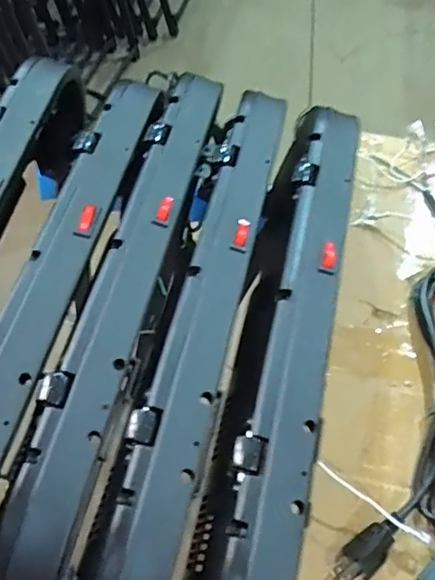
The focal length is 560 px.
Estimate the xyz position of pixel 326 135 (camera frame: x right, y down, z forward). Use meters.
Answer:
(0.095, -0.133, 0.477)

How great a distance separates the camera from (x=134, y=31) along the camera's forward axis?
6.454 ft

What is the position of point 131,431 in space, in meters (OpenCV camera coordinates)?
(-0.054, 0.089, 0.352)

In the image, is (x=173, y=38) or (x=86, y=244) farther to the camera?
(x=173, y=38)

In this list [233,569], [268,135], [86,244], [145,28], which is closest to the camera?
[233,569]

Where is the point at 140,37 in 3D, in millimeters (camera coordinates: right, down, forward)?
(-275, -910, 2014)

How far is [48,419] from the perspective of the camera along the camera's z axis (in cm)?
35.8

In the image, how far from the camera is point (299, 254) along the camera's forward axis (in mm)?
419

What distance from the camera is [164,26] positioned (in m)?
2.073

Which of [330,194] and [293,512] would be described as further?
[330,194]

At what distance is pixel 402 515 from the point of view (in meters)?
0.427

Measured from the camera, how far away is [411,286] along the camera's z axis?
541mm

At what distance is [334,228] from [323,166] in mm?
61

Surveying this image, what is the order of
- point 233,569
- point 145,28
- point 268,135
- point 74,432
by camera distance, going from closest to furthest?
point 233,569
point 74,432
point 268,135
point 145,28

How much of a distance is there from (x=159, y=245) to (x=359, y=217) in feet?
0.811

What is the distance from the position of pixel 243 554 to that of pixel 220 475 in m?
0.067

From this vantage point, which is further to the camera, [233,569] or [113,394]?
[113,394]

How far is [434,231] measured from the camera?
1.847 ft

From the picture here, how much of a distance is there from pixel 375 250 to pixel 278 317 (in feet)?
0.722

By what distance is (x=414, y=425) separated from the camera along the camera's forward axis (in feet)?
1.568

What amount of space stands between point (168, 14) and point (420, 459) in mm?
2066

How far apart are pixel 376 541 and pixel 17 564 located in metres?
0.248

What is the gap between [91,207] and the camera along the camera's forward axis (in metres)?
0.435
